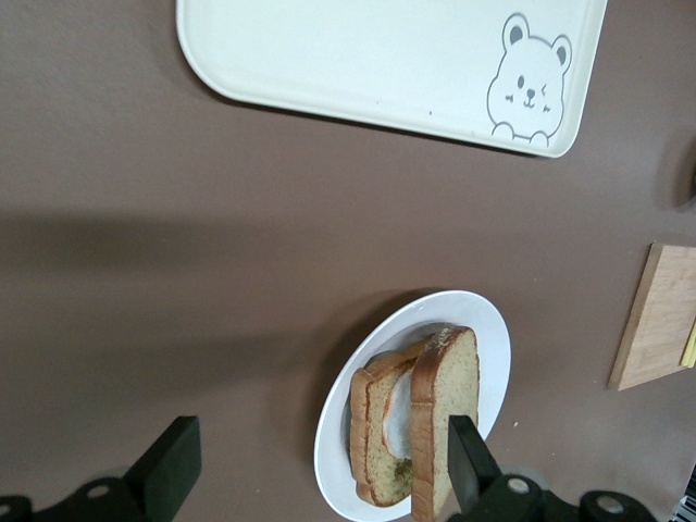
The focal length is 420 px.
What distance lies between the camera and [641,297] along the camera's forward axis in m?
0.624

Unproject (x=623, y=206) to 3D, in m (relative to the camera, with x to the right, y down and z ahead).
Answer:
(0.350, -0.077, 0.538)

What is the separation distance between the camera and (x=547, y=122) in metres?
0.404

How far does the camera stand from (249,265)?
28.0 centimetres

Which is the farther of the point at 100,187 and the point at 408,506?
the point at 408,506

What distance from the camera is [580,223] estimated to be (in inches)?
19.28

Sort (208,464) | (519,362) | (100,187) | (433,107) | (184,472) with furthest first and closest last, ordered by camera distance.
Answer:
1. (519,362)
2. (433,107)
3. (208,464)
4. (100,187)
5. (184,472)

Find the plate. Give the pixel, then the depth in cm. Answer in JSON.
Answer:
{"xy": [492, 359], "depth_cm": 41.7}

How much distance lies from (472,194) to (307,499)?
305mm

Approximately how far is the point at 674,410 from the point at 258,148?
1.045 meters

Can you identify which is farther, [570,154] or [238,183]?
[570,154]

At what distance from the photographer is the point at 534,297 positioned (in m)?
0.477

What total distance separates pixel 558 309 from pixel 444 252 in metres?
0.227

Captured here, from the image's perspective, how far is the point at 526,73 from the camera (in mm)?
371

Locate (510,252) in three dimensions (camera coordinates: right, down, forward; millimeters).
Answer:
(163, -13, 432)

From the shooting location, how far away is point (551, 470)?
62.3 centimetres

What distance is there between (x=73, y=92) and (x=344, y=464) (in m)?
0.315

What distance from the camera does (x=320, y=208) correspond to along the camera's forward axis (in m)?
0.298
